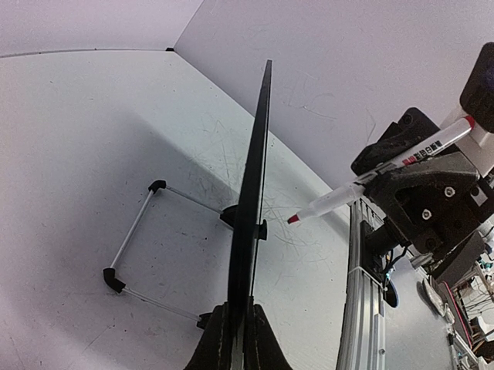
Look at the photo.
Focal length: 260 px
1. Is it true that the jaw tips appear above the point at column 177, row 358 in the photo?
yes
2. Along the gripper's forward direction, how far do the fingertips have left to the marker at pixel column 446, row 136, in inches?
approx. 2.1 in
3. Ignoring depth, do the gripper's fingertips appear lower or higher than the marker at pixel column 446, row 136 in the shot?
lower
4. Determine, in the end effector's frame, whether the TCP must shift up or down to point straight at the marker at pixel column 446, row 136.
up
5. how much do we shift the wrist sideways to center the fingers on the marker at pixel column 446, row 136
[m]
right by 0.116 m
